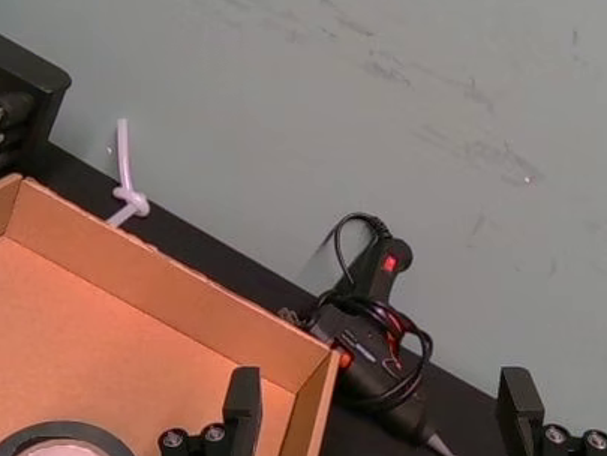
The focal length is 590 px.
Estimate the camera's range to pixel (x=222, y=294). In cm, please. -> 33
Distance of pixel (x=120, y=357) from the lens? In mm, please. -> 312
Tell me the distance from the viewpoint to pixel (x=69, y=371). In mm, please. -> 291
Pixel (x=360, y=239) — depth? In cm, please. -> 42
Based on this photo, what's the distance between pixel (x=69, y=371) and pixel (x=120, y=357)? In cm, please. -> 3
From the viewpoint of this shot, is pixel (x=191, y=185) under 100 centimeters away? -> Yes.
